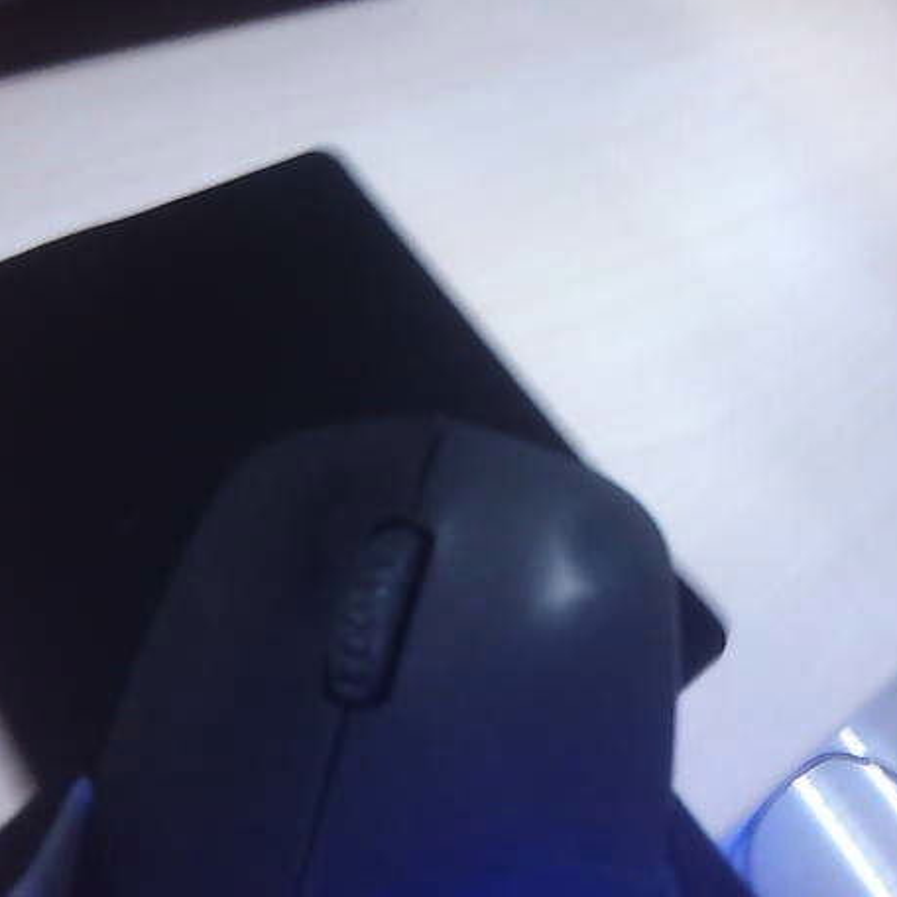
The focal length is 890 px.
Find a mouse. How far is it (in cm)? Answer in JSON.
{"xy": [408, 675], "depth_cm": 8.4}
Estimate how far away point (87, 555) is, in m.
0.237
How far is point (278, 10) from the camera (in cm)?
35.1
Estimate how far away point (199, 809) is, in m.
0.085
